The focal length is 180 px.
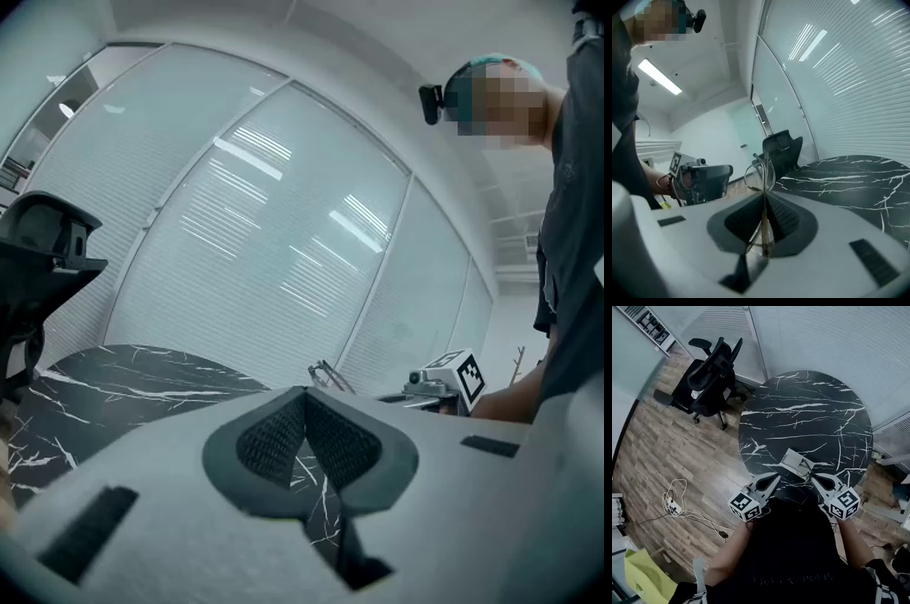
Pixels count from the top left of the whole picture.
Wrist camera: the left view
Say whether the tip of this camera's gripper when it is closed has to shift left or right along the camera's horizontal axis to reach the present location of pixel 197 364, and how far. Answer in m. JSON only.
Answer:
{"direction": "left", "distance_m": 0.387}

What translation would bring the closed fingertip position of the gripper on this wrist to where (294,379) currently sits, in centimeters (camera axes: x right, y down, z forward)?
(-4.5, 31.8, 70.3)

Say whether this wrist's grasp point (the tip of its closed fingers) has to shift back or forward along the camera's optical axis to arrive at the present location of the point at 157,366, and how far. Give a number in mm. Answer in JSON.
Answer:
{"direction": "forward", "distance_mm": 318}

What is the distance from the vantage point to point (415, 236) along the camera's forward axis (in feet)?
3.425

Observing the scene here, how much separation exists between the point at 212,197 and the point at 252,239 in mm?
250

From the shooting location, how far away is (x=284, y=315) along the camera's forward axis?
781 millimetres

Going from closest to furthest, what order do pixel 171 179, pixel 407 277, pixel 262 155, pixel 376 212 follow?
pixel 171 179 < pixel 262 155 < pixel 376 212 < pixel 407 277

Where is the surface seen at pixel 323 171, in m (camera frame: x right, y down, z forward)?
(0.113, -0.680, 0.802)

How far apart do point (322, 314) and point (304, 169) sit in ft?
2.404

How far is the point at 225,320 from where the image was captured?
0.698 meters

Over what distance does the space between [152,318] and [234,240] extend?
46.7 centimetres

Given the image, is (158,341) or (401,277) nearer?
(158,341)

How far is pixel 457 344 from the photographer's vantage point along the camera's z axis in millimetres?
1325

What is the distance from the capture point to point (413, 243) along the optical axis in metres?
1.038

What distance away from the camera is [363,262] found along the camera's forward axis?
0.905 metres

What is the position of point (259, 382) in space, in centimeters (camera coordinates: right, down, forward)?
(-18.3, 34.5, 71.0)

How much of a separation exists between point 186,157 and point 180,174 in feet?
0.319

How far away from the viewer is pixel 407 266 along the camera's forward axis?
1.023 m

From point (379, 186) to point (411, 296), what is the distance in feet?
2.379

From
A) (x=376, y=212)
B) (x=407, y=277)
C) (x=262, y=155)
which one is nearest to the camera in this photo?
(x=262, y=155)

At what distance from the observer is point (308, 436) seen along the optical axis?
9.8 cm

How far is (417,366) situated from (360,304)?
737 millimetres

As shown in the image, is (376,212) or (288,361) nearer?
(288,361)

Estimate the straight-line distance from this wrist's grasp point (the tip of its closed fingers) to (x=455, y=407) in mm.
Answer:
187

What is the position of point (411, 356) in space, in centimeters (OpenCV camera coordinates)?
(74.9, 37.9, 108.6)

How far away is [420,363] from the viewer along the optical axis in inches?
44.60

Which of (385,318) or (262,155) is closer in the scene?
(262,155)
